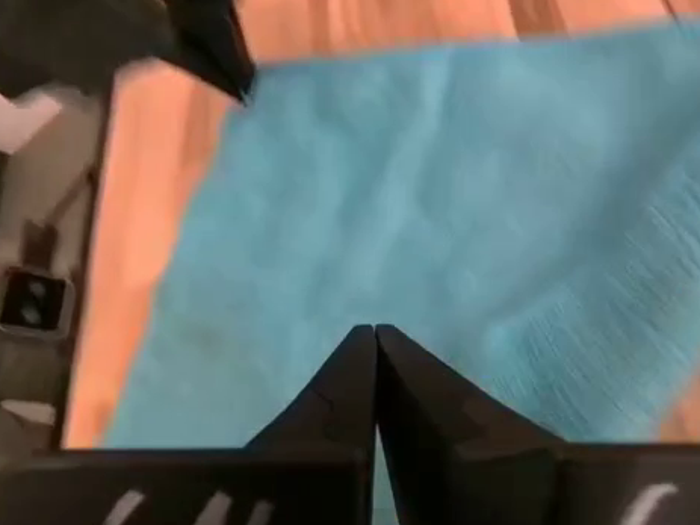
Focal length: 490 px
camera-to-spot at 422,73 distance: 210 mm
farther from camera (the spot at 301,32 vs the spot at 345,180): the spot at 301,32
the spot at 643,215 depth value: 146 mm
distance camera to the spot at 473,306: 168 mm
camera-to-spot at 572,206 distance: 158 mm
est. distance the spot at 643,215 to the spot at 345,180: 117 mm
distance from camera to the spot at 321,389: 74 mm
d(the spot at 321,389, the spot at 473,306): 105 mm
